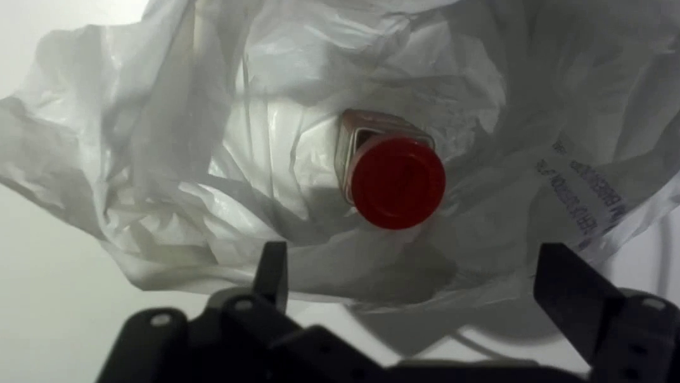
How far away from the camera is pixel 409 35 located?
0.957 feet

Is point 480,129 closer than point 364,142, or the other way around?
point 364,142

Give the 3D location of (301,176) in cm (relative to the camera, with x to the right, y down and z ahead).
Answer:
(-2.6, -1.0, 31.0)

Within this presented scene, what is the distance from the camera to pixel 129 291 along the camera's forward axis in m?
0.349

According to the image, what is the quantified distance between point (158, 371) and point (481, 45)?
0.915ft

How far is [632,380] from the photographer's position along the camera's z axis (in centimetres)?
8.5

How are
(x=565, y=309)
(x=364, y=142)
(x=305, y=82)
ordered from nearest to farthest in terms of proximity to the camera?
(x=565, y=309), (x=364, y=142), (x=305, y=82)

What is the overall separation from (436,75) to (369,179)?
0.413 feet

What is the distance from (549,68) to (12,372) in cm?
45.8

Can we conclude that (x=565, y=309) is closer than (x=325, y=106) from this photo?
Yes

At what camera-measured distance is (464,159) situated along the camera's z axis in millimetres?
311

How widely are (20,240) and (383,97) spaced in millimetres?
277

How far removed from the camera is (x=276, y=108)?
298 mm

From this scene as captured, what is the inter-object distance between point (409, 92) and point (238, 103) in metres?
0.110

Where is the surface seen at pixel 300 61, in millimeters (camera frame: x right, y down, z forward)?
(-25, -81, 290)

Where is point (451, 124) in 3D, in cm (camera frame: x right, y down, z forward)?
(7.4, -4.4, 31.1)

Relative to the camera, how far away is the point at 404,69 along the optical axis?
0.981ft

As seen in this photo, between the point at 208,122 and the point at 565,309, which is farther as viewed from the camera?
the point at 208,122

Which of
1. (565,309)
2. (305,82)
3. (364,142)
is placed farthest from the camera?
(305,82)

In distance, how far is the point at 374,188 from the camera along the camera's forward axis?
0.692 feet

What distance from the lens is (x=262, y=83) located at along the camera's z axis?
29.1 centimetres

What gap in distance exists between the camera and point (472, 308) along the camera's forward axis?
0.381 metres

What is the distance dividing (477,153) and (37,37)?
0.948ft
